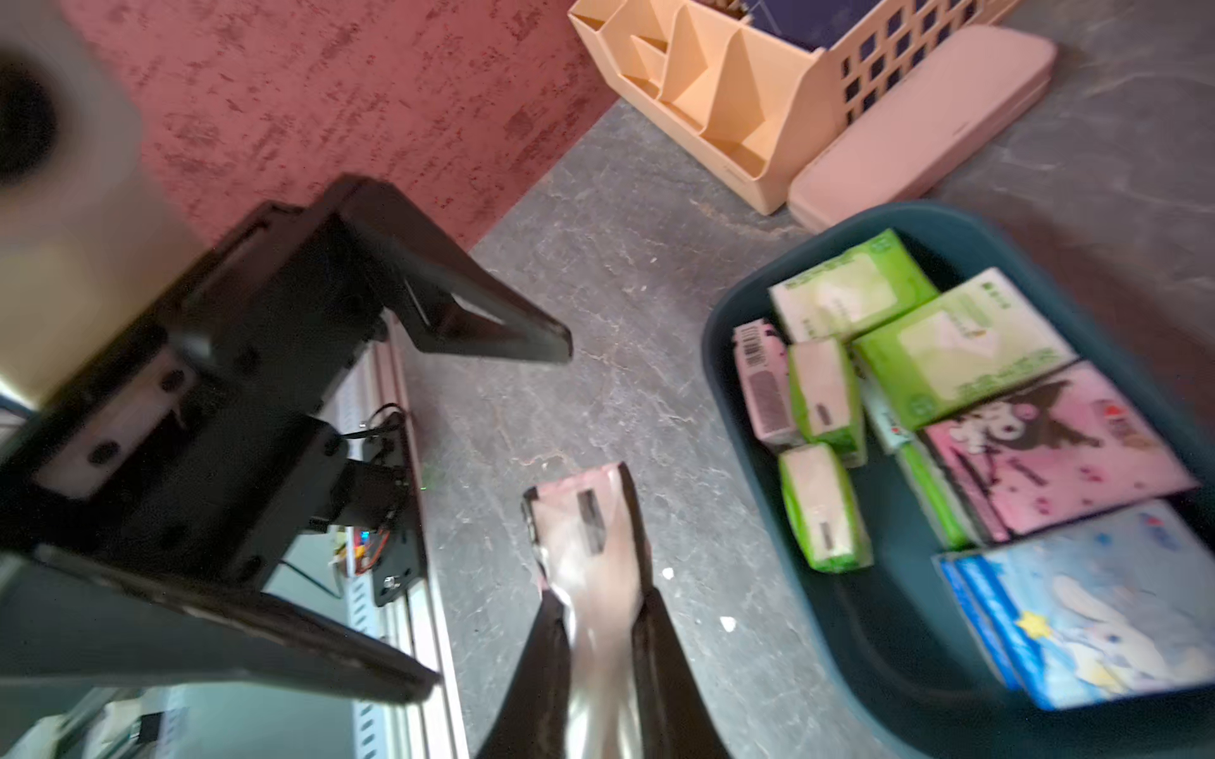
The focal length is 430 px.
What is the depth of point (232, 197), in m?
0.494
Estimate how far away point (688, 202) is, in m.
0.418
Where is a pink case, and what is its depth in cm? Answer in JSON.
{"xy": [981, 80], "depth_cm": 28.3}
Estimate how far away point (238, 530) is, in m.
0.126
